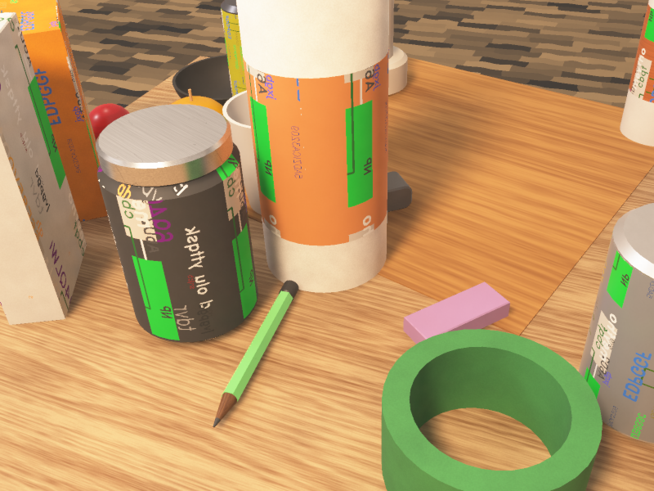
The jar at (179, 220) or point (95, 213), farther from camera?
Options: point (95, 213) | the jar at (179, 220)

point (95, 213)

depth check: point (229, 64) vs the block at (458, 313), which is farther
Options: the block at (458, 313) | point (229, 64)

point (229, 64)

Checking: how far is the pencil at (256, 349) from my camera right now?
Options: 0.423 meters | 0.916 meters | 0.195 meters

0.423 meters

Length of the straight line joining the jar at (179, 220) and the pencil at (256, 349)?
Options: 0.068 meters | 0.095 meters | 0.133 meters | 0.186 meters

0.095 meters

